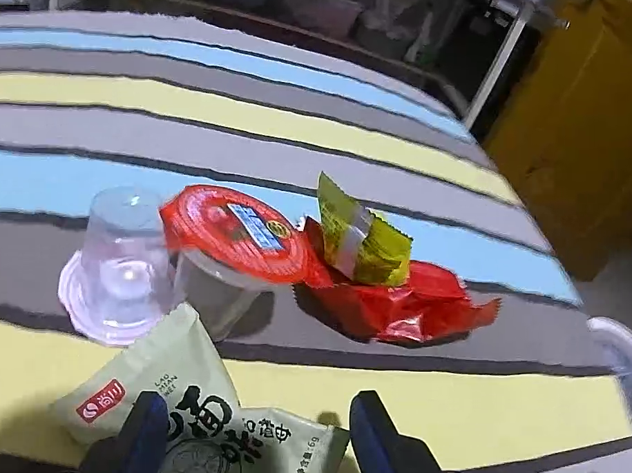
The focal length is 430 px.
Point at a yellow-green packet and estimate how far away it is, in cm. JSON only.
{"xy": [364, 245], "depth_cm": 16.1}
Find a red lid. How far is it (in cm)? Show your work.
Location: (222, 223)
Edges: (163, 206), (311, 256)
Span in the image = √((311 − 163)² + (256 − 206)²) = 156 px
Physical span ≈ 4.8 cm
Depth = focal length × physical span / span in the image = 430 × 4.8 / 156 = 13.2 cm
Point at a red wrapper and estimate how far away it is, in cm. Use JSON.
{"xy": [429, 307], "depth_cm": 16.4}
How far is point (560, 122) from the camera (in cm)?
88.5
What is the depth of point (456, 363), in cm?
17.5
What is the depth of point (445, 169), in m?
0.302
